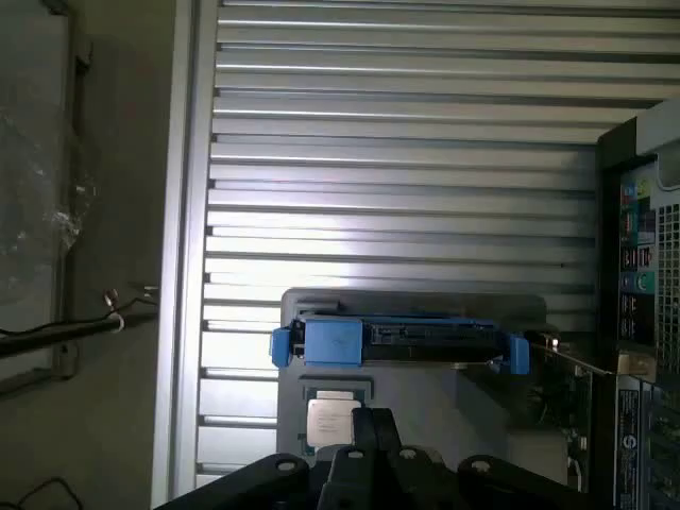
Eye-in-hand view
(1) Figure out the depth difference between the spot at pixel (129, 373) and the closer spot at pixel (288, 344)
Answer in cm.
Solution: about 98.6 centimeters
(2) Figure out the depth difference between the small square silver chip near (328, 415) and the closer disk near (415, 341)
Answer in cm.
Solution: about 12.9 centimeters
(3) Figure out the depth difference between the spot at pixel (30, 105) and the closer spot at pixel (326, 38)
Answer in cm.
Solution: about 73.2 centimeters
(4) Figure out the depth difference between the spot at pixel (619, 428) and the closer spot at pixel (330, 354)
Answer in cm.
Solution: about 13.7 centimeters
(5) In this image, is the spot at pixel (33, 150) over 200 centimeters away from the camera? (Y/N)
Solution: N
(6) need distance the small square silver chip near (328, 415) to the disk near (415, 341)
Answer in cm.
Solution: about 15.9 centimeters
